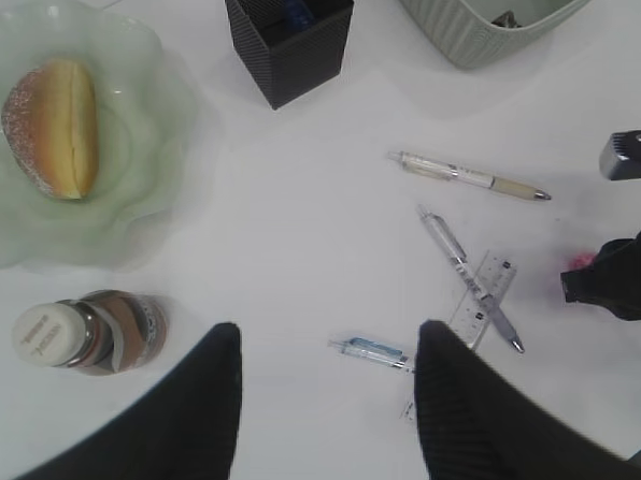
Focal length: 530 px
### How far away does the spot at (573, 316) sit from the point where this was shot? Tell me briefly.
The spot at (573, 316) is at a depth of 45.4 cm.

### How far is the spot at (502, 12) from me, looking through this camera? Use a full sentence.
The camera sees the spot at (502, 12) at a depth of 49.3 cm.

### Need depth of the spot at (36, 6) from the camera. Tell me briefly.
The scene depth at the spot at (36, 6) is 41.5 cm.

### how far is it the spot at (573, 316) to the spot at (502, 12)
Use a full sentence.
In the real scene, the spot at (573, 316) and the spot at (502, 12) are separated by 28.4 cm, point to point.

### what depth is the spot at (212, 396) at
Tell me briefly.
The depth of the spot at (212, 396) is 9.4 cm.

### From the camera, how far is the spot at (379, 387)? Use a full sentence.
From where the picture was taken, the spot at (379, 387) is about 43.6 cm away.

